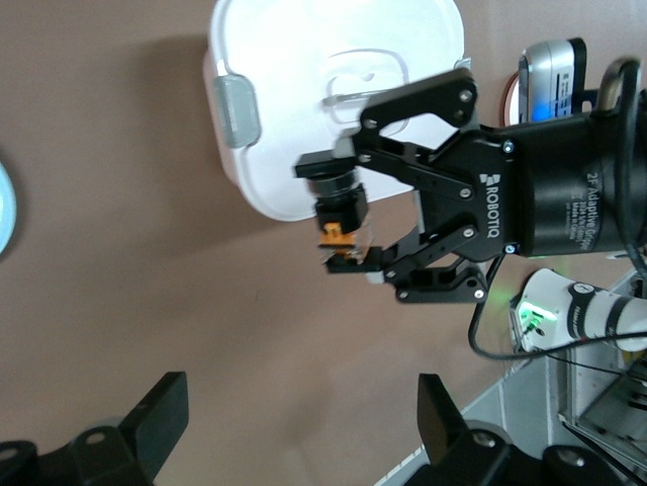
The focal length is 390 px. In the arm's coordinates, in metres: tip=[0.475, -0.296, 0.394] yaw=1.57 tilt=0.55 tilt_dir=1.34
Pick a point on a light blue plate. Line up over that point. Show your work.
Light blue plate: at (7, 194)
Spot straight below the gripper: (160, 244)
Error right in the picture ~ -0.143 m
Error up in the picture ~ 0.073 m
Picture right, in the arm's axes = (cos(yaw), sin(yaw)) = (cos(1.57), sin(1.57)) = (0.001, 1.000)
Picture up, in the arm's axes = (-sin(yaw), cos(yaw)) = (-1.000, 0.001)
Move = error right * picture right + error up * picture up = -0.143 * (0.001, 1.000) + 0.073 * (-1.000, 0.001) = (-0.073, -0.143) m
Target = tip + move = (0.475, -0.296) + (-0.073, -0.143) = (0.402, -0.439) m
Length of the move = sqrt((-0.073)**2 + (-0.143)**2) = 0.161 m
Lined up before the move (within 0.02 m)? 0.161 >= 0.02, so no
